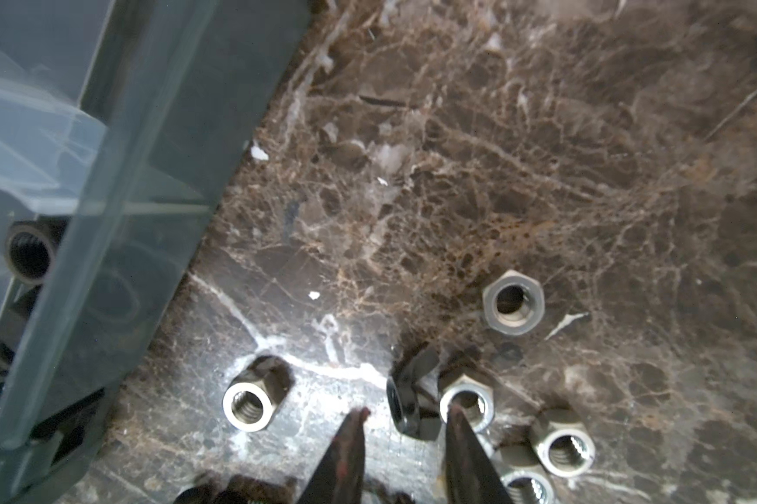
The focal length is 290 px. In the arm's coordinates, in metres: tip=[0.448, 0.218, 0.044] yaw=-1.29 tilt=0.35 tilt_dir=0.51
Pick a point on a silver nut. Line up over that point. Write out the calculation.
Silver nut: pixel (514, 295)
Spot straight below the gripper: (410, 386)
Gap right in the picture ≈ 0.040 m
Gap up in the picture ≈ 0.034 m
Picture right, in the arm's axes = (cos(yaw), sin(yaw)) = (cos(-1.29), sin(-1.29)) = (0.277, -0.961)
Picture up, in the arm's axes = (-sin(yaw), cos(yaw)) = (0.961, 0.277)
Move = gap right * picture right + gap up * picture up = 0.040 * (0.277, -0.961) + 0.034 * (0.961, 0.277) = (0.044, -0.029) m
Goal = tip + move = (0.448, 0.218) + (0.044, -0.029) = (0.492, 0.189) m
Length of the move = sqrt(0.044^2 + (-0.029)^2) = 0.053 m
Already lined up (within 0.02 m)? 0.053 >= 0.02, so no
